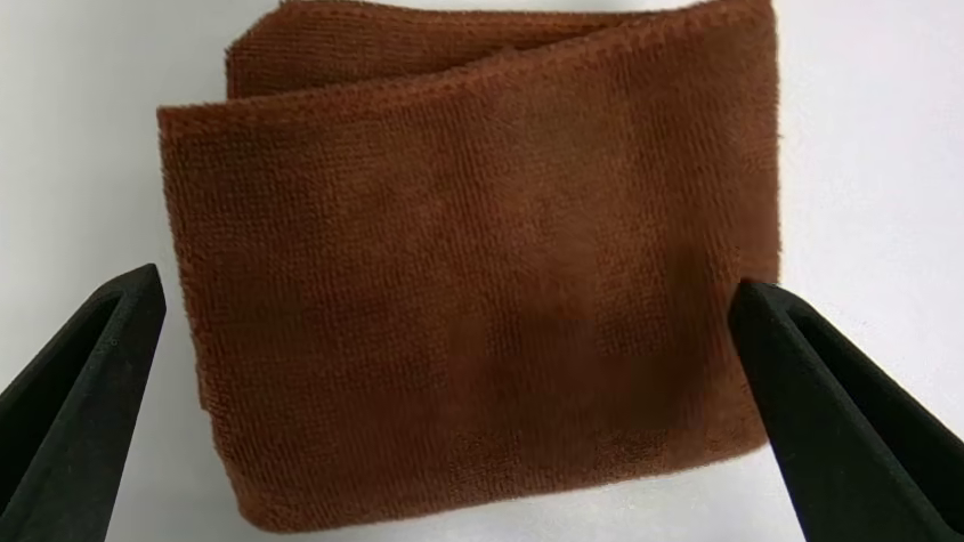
The real-world width of the soft dark-brown terry towel is close to 11.4 centimetres.
Along the camera's viewing axis, the soft dark-brown terry towel is 13.8 centimetres out.
